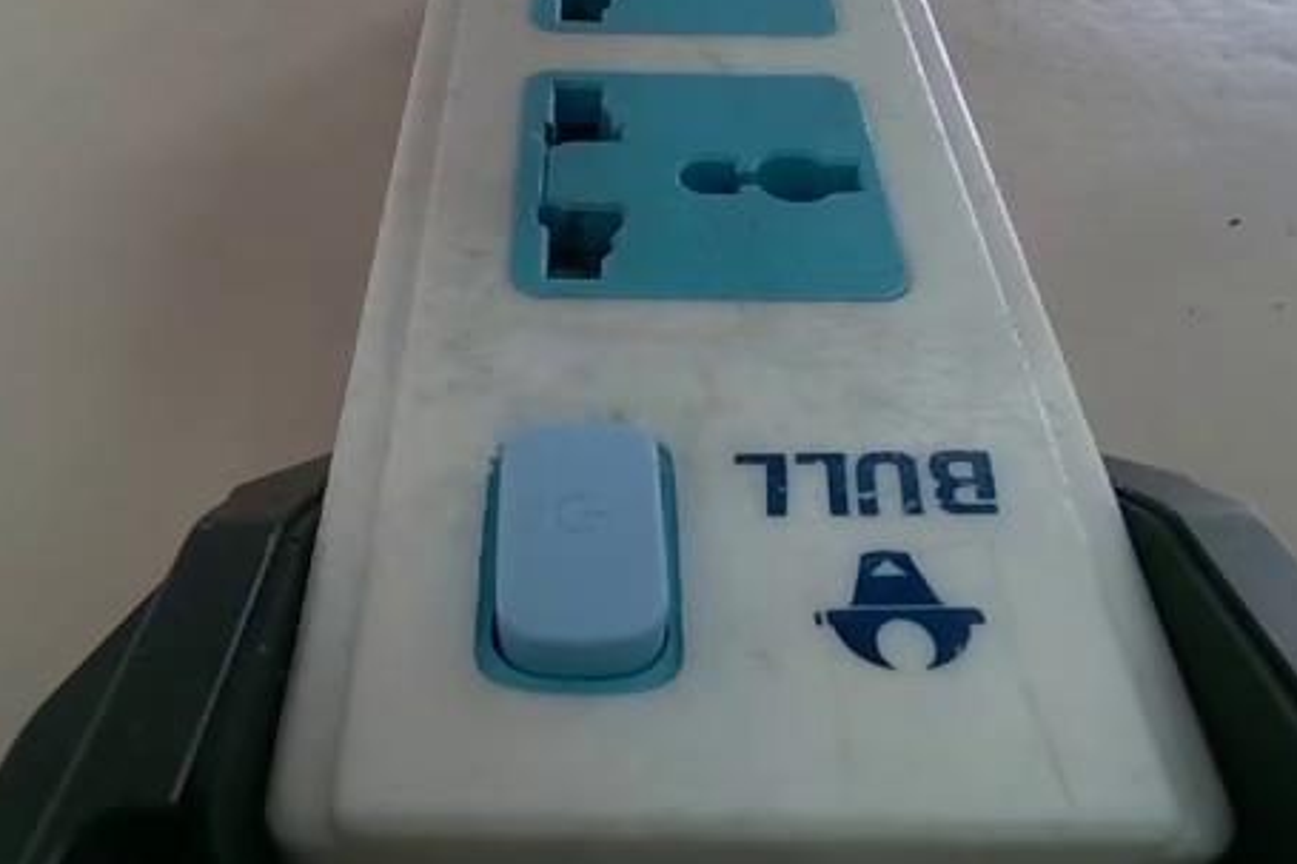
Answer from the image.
- To grasp the pale blue switch, what opening width is needed? Tell me briefly.
- Somewhere near 1.1 centimeters.
- Where along the depth axis is the power strip, counting from the camera? Tell me briefly.
- Roughly 6.4 centimeters.
- depth from camera for the pale blue switch
Tell me briefly.
- Roughly 7.2 centimeters.
